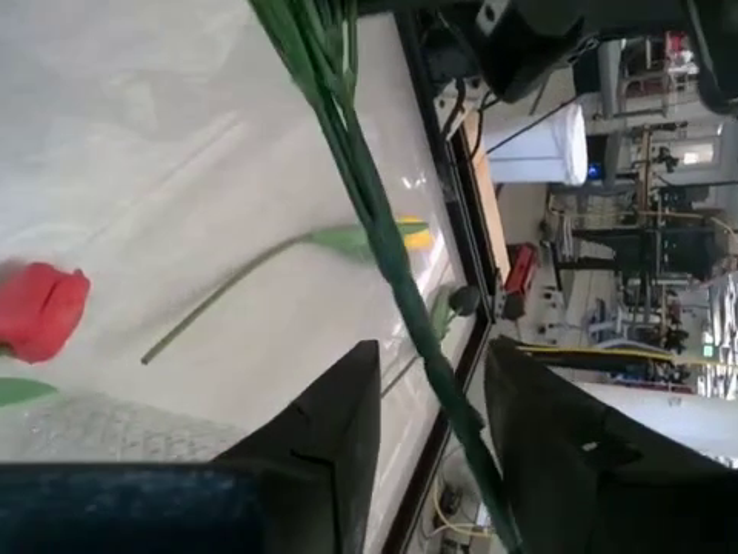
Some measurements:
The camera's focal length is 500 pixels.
the spot at (668,139) distance from lens (millimetres) = 3935
shallower of the spot at (342,153) and the spot at (88,139) = spot at (342,153)
the spot at (543,414) depth (millimetres) = 77
the spot at (239,106) distance from lens (millimetres) = 328
further back: the spot at (617,260) or the spot at (414,223) = spot at (617,260)
real distance the spot at (239,106) to the spot at (88,139) (millimetres) = 107
